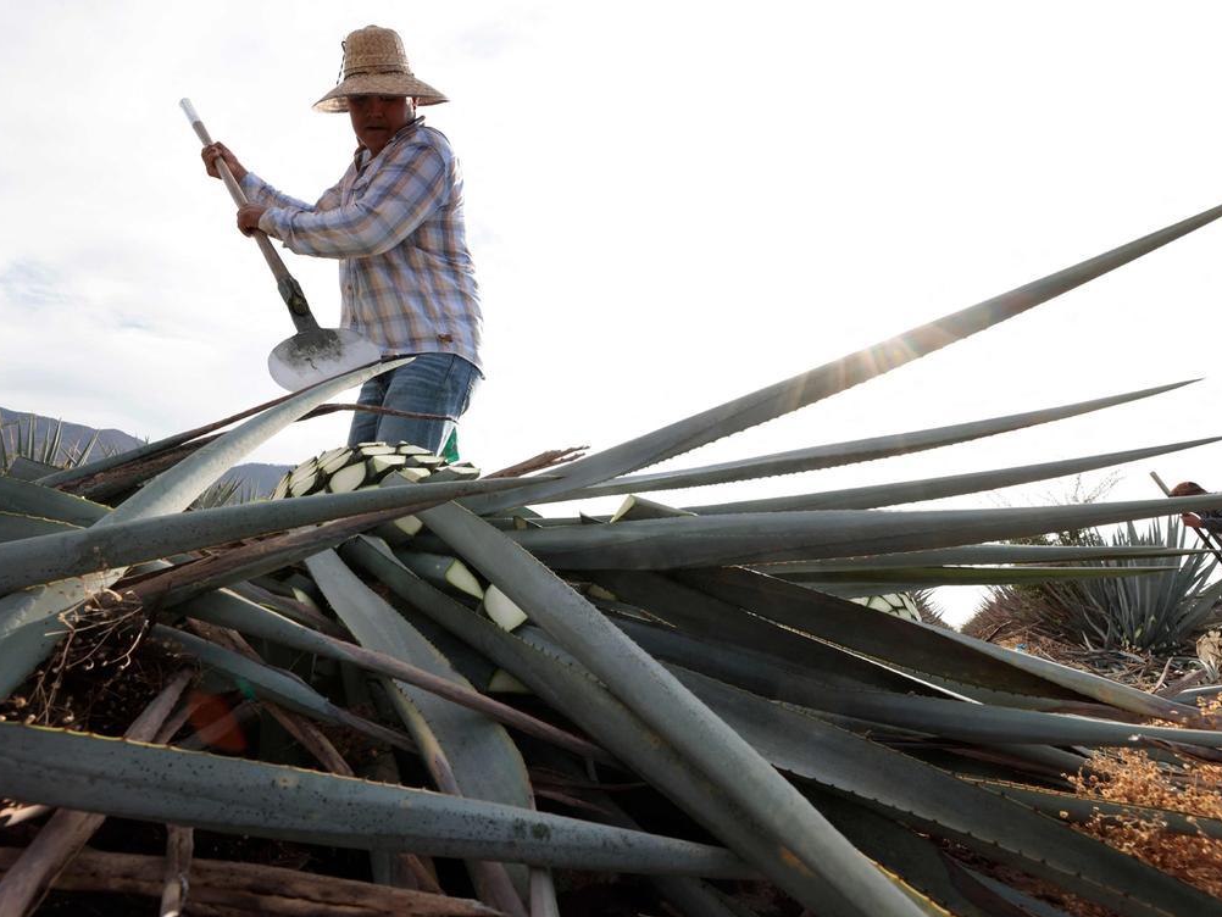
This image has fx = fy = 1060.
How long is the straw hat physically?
Approximately 1.2ft.
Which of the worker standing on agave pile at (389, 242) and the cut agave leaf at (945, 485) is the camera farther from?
The worker standing on agave pile.
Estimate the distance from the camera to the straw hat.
Approximately 12.0ft.
